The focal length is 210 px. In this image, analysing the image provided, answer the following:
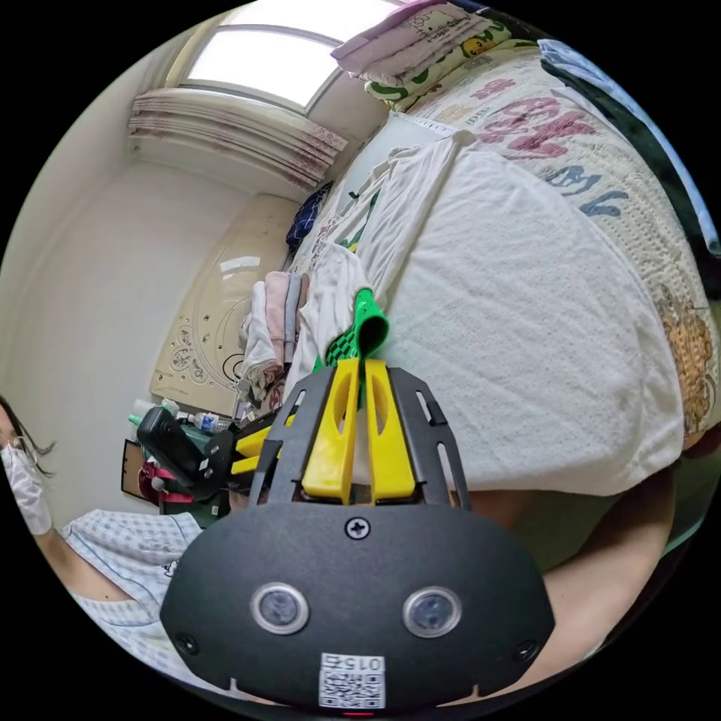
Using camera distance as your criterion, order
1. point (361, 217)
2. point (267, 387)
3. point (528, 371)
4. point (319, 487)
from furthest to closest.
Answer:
1. point (267, 387)
2. point (361, 217)
3. point (528, 371)
4. point (319, 487)

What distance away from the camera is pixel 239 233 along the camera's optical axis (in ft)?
6.139

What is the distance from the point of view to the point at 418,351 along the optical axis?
254mm

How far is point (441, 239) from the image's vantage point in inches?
10.36

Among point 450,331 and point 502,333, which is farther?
point 450,331

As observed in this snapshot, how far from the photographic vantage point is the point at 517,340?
0.156 metres

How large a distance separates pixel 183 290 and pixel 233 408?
1.213m

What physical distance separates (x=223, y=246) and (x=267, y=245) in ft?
1.602

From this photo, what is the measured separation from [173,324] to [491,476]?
2.169 meters

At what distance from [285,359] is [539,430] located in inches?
30.62

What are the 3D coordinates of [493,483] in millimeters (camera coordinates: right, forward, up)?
(121, 146, -102)

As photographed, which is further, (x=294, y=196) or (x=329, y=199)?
(x=294, y=196)

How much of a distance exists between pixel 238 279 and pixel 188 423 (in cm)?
136.7

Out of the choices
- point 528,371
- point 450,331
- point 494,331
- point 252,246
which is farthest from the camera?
point 252,246

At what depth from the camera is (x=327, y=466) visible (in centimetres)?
6.6

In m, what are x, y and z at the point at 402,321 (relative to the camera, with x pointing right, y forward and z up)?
(0.066, 0.295, 0.065)

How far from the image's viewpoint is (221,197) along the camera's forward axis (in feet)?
6.042

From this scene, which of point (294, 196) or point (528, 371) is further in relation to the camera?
point (294, 196)

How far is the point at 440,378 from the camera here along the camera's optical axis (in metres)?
0.218

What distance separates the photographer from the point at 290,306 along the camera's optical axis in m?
0.872

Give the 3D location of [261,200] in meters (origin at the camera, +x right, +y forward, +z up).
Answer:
(-1.224, 2.080, 2.140)

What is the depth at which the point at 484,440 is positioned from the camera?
6.33 inches

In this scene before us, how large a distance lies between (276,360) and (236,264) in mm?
1711
